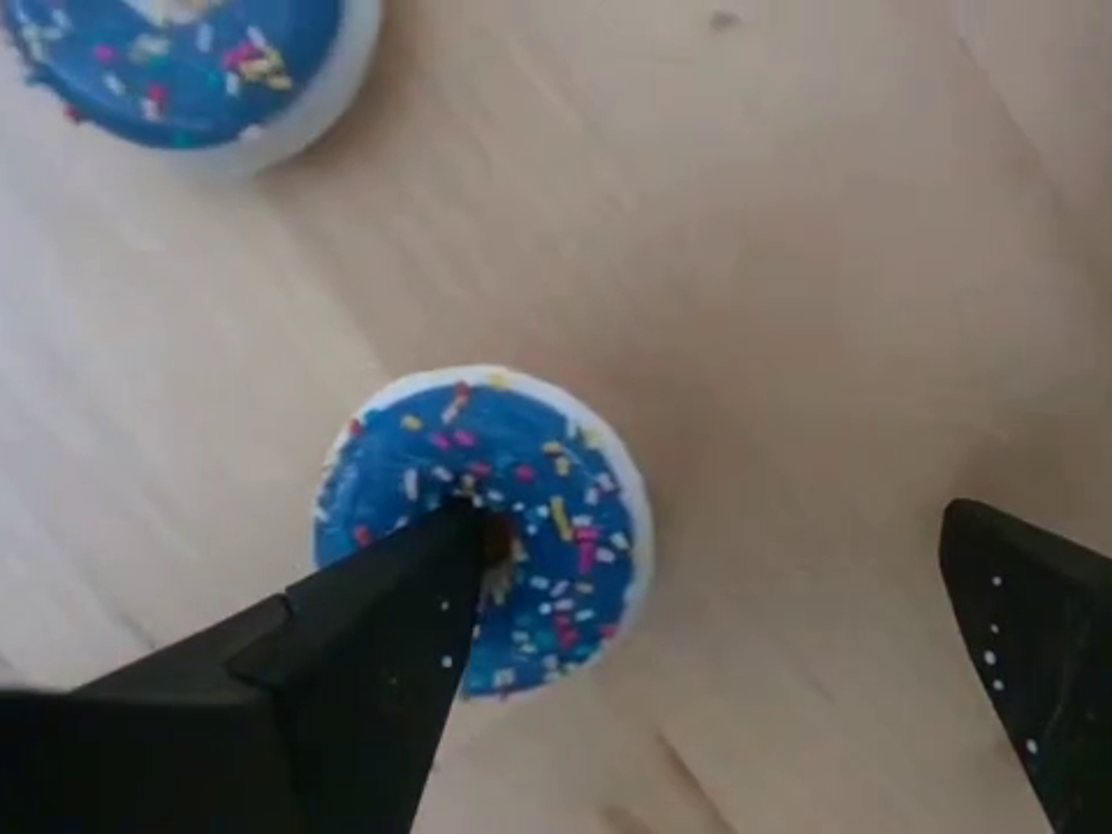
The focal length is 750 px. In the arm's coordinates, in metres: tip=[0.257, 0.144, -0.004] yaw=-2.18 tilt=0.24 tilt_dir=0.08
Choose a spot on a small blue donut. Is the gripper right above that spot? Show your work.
Small blue donut: at (564, 545)
Going straight down, the gripper lands at: (725, 534)
Offset right in the image ≈ -0.019 m
Offset up in the image ≈ 0.003 m
Image right, in the arm's axes = (cos(yaw), sin(yaw)) = (cos(-2.18), sin(-2.18)) = (-0.572, -0.820)
Image up, in the arm's axes = (-sin(yaw), cos(yaw)) = (0.820, -0.572)
Move = offset right × image right + offset up × image up = -0.019 × (-0.572, -0.820) + 0.003 × (0.820, -0.572) = (0.013, 0.014) m
New position = tip + move = (0.257, 0.144) + (0.013, 0.014) = (0.270, 0.158) m
Distance to move = √(0.013² + 0.014²) = 0.019 m
Lined up (within 0.02 m)? 0.019 < 0.02, so yes
